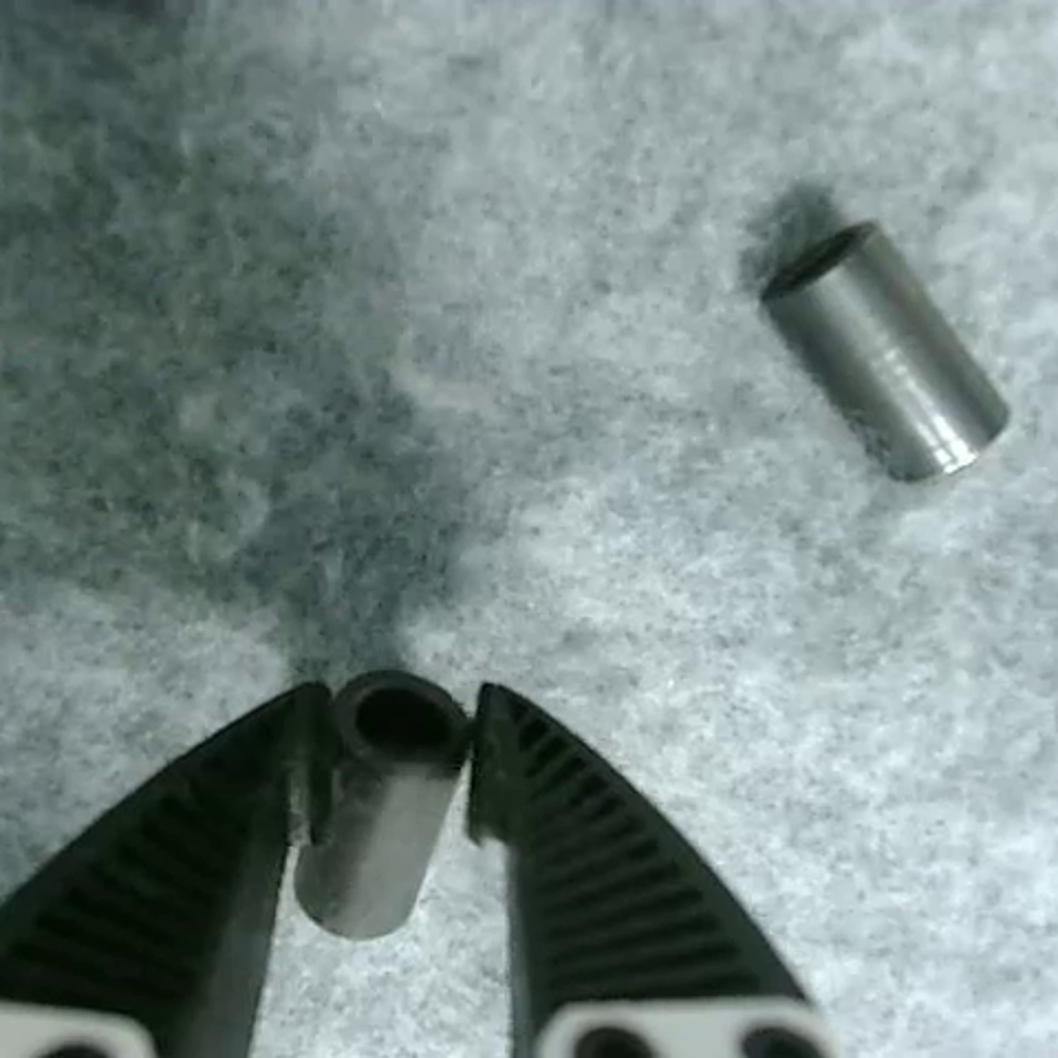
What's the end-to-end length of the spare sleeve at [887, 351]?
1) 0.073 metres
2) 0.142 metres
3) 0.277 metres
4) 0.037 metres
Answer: 4) 0.037 metres
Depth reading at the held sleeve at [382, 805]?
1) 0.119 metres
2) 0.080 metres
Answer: 1) 0.119 metres
